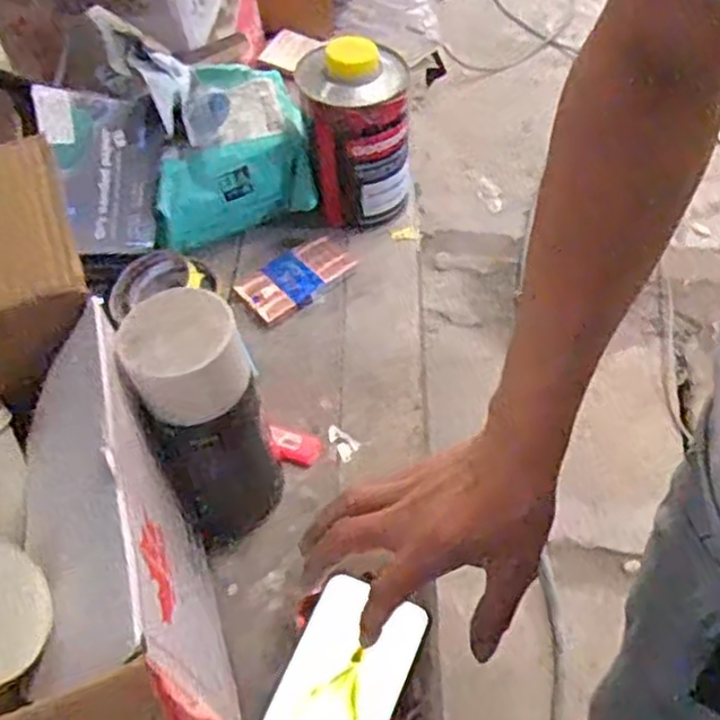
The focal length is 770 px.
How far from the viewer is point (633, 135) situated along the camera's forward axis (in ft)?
1.36

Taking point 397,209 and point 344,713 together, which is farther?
point 397,209

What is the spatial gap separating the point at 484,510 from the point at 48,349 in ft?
0.89

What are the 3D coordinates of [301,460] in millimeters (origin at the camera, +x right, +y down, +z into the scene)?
(-43, 75, 612)

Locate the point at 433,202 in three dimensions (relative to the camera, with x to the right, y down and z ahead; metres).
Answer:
(0.166, -0.356, 1.712)

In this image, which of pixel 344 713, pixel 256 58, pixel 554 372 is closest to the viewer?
pixel 554 372

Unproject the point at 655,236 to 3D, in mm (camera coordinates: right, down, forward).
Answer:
(174, -72, 434)

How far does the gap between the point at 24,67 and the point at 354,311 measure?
44.2cm

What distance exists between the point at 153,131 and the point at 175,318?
0.27m

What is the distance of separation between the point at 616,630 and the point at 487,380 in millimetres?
518

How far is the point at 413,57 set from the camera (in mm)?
879

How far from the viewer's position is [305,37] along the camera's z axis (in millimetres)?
914

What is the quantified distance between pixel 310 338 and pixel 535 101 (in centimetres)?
145.3

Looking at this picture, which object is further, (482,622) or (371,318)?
(371,318)

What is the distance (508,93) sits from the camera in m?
1.93

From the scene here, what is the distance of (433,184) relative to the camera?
68.36 inches

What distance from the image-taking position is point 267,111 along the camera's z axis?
70.8 cm

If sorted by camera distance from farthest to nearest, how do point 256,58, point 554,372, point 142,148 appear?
point 256,58, point 142,148, point 554,372

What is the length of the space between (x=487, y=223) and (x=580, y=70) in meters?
1.35

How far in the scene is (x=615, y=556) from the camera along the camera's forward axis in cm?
135.6

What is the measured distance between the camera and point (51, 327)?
1.536ft

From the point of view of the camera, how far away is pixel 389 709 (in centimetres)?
49.9

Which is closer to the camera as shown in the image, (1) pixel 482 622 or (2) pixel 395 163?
(1) pixel 482 622
